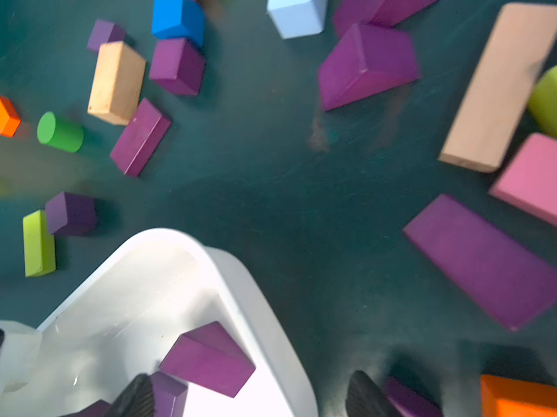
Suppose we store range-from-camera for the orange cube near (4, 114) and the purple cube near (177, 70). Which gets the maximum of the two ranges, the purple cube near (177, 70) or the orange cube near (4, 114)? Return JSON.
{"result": "the orange cube"}
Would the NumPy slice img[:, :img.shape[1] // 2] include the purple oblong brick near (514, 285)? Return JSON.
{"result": "no"}
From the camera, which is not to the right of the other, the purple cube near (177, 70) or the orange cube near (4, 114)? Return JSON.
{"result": "the orange cube"}
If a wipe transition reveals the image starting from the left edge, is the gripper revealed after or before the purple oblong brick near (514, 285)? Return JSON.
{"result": "before"}
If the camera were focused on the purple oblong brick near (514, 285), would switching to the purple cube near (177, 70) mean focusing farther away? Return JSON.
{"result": "yes"}
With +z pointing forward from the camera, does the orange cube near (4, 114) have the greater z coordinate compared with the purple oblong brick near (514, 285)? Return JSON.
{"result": "yes"}
